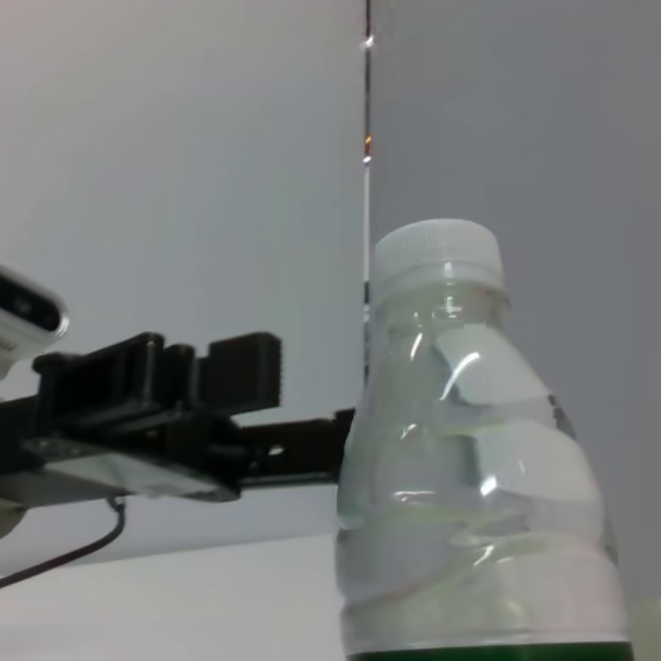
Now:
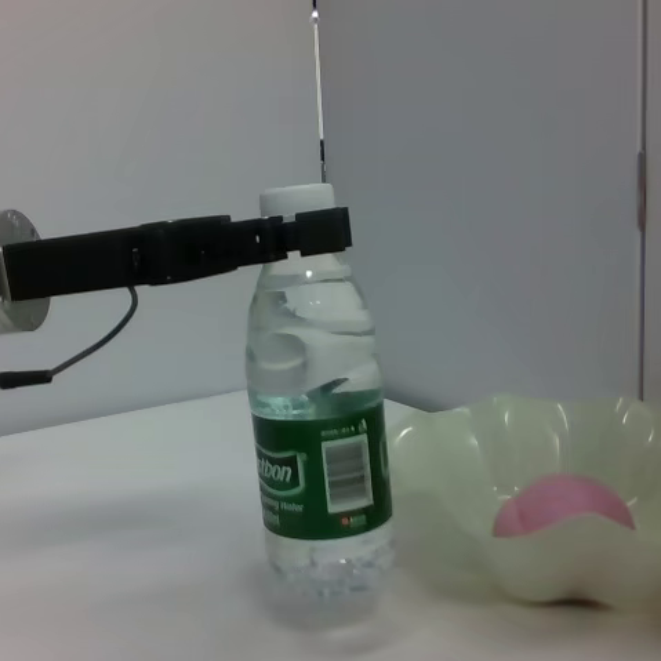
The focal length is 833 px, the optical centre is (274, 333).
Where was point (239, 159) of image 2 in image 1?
[286, 312]
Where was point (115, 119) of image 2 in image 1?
[171, 268]
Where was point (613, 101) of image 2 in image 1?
[656, 299]
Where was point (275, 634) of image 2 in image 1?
out of view
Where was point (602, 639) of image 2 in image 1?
out of view
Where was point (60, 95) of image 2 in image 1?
[122, 244]
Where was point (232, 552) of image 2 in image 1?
out of view
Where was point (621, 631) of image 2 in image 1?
out of view
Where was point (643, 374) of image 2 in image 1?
out of view
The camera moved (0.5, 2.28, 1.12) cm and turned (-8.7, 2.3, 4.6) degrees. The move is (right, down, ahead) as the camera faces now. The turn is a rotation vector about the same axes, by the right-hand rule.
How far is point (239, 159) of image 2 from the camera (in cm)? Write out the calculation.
Same point in image 1: (286, 312)
Lens distortion: small
Corrected for the turn = (286, 312) rotated by (8.7, -2.3, -4.6) degrees = (246, 184)
Parallax in y = 184 − 159 = 25 px
Pixels from centre = 184 − 333 = -149 px
Depth = (focal length × move down − pixels from centre × move ahead) ÷ parallax = (833 × 2.28 − (-149) × 1.12) ÷ 25 = (1899.24 − (-166.88)) ÷ 25 = 2066.12 ÷ 25 = 82.6 cm
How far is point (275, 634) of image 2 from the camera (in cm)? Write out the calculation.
Same point in image 1: out of view, so can't triangulate
Depth ≈ 39.3 cm
